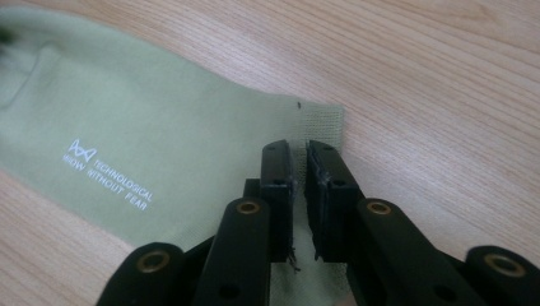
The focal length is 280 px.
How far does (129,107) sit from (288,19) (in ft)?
0.269

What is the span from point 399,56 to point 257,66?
65 millimetres

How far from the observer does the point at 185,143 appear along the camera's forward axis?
0.097 meters

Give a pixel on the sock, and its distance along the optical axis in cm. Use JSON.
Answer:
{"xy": [159, 120], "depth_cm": 9.9}

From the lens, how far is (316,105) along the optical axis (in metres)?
0.115

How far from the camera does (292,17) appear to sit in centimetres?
13.1

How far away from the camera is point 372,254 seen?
0.060 meters

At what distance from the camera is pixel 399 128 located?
119 mm

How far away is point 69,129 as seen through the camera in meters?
0.099

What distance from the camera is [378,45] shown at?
0.419ft

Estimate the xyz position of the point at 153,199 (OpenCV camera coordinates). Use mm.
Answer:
(-39, 16, 93)

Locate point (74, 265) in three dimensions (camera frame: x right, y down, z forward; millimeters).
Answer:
(-77, 45, 109)

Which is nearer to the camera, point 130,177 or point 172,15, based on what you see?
point 130,177

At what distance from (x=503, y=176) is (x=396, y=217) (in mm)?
82

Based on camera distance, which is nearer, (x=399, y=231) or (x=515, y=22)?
(x=399, y=231)

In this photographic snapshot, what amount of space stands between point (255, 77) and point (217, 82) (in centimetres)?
2.5

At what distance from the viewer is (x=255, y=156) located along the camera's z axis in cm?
9.7

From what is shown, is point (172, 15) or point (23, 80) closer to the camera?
point (23, 80)
